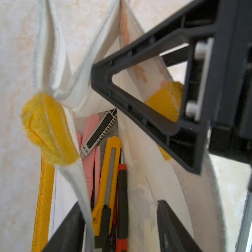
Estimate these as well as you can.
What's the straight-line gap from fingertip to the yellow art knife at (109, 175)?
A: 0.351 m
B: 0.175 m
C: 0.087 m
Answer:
B
